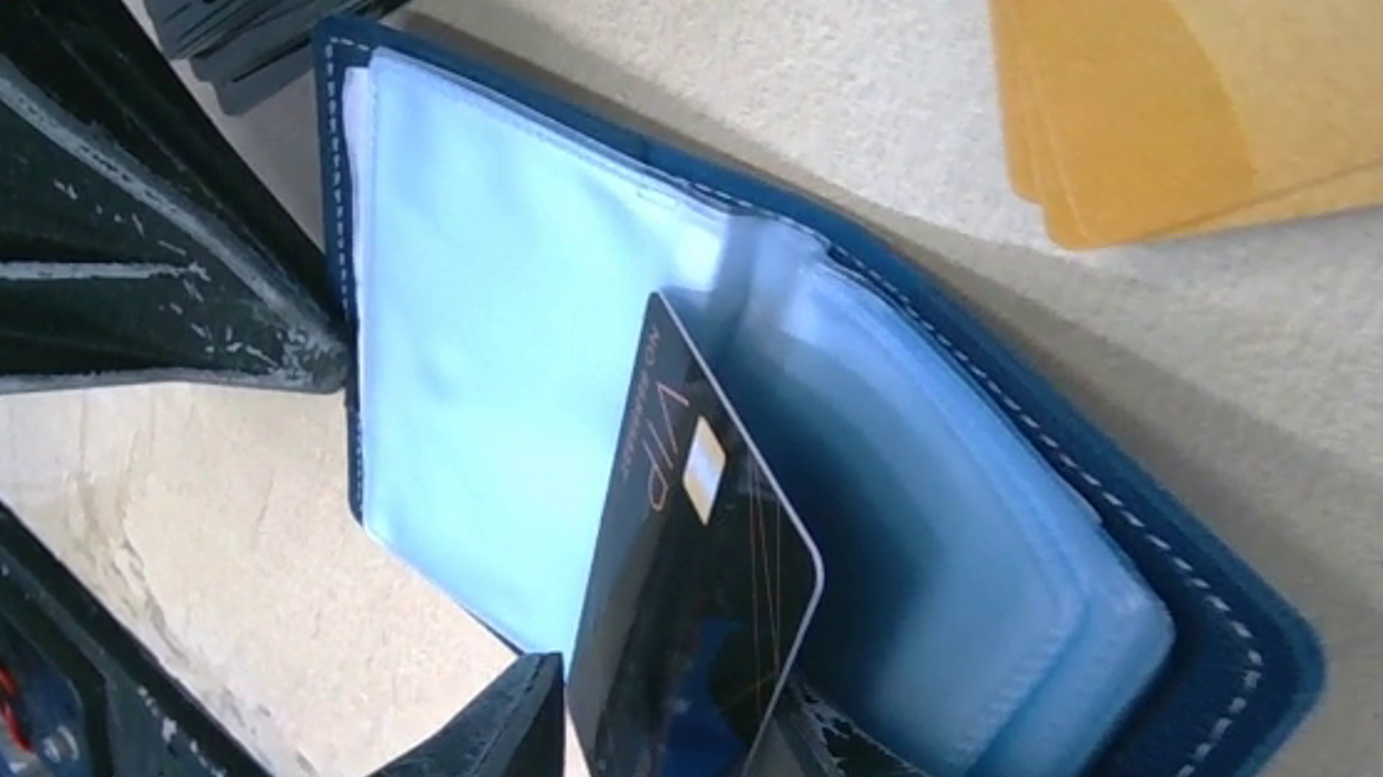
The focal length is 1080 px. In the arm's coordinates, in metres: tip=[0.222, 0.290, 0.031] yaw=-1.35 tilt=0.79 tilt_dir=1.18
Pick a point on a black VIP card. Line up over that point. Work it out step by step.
Black VIP card: at (708, 562)
Where the gripper would land: (651, 687)
Error right in the image ≈ 0.014 m
Error up in the image ≈ 0.025 m
Image right, in the arm's axes = (cos(yaw), sin(yaw)) = (cos(-1.35), sin(-1.35)) = (0.219, -0.976)
Image up, in the arm's axes = (-sin(yaw), cos(yaw)) = (0.976, 0.219)
Move = error right * image right + error up * image up = 0.014 * (0.219, -0.976) + 0.025 * (0.976, 0.219) = (0.027, -0.008) m
Goal = tip + move = (0.222, 0.290) + (0.027, -0.008) = (0.249, 0.282) m
Distance to move = sqrt(0.027^2 + (-0.008)^2) = 0.028 m
Lined up already (within 0.02 m)? 0.028 >= 0.02, so no
